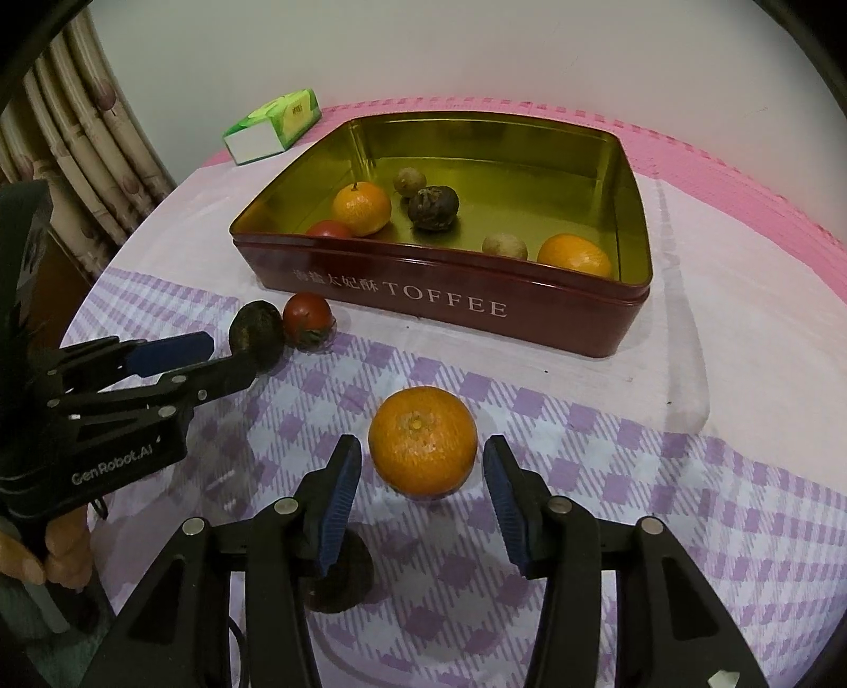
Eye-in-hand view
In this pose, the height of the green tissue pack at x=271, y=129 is 0.06 meters.
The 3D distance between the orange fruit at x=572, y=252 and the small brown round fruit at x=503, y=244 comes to 0.04 meters.
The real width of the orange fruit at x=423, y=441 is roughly 0.04 meters.
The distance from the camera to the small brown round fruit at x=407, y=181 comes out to 0.21 meters.
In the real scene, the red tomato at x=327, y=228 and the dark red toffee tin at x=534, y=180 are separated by 0.17 meters, point to point.
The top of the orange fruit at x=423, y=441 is 0.03 meters above the table.
